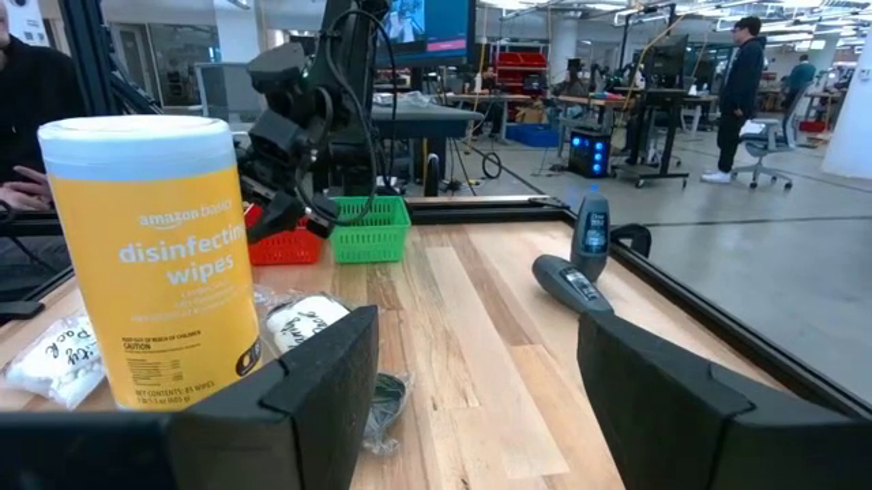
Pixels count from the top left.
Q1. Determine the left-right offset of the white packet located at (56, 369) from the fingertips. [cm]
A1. left 30.4

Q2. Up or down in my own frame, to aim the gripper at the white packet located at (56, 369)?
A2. down

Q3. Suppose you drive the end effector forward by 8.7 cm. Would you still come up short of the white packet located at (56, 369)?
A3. Yes

